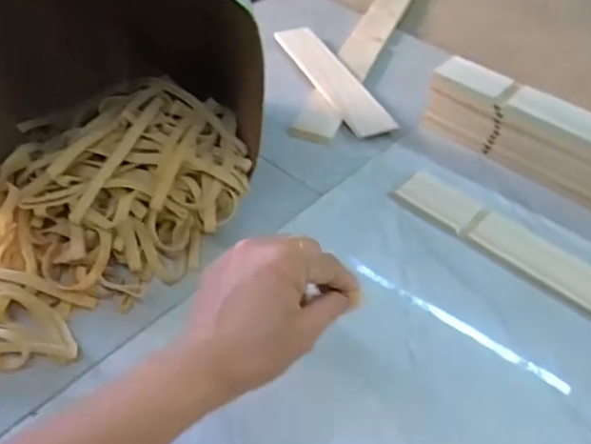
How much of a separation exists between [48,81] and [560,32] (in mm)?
838

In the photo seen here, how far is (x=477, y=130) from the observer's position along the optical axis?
71.3 cm

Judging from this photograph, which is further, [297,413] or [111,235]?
[111,235]

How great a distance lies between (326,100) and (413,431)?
1.514ft

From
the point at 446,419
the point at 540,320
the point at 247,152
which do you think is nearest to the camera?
the point at 446,419

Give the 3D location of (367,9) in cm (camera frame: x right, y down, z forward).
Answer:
(12.6, -37.0, 99.8)

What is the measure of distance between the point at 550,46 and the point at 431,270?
1.975 feet

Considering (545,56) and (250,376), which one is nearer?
(250,376)

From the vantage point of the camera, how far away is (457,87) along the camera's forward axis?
2.304ft

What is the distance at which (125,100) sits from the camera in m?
0.600

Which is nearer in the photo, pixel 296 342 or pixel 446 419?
pixel 296 342

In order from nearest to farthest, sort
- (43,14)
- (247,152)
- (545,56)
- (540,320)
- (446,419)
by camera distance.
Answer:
(446,419) < (540,320) < (247,152) < (43,14) < (545,56)

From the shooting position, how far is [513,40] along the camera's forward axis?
99.6 cm

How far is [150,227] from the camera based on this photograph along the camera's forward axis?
562mm

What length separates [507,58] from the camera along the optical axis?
3.172ft

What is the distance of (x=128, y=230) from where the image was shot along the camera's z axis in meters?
0.559

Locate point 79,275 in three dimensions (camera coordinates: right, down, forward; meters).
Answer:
(-0.197, 0.049, 0.533)

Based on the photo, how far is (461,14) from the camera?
103.4cm

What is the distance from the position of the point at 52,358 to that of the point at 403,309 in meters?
0.318

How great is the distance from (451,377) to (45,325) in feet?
1.175

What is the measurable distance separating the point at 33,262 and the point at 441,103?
502 mm

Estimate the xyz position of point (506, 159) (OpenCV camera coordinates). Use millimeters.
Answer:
(265, -78, 713)

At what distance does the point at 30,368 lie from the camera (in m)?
0.500
